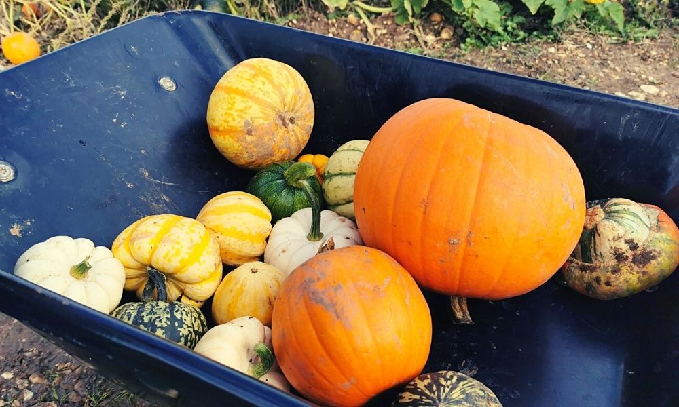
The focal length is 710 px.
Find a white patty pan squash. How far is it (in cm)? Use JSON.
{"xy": [75, 271], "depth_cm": 73.4}
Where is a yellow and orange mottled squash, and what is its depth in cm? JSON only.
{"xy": [260, 113], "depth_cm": 91.8}
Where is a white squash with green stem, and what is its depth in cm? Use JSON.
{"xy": [307, 232], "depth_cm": 87.7}
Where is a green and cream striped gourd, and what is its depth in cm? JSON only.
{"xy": [163, 315], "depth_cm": 73.5}
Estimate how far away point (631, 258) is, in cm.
76.9
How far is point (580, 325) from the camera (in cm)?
81.2
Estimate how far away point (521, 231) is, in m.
0.690
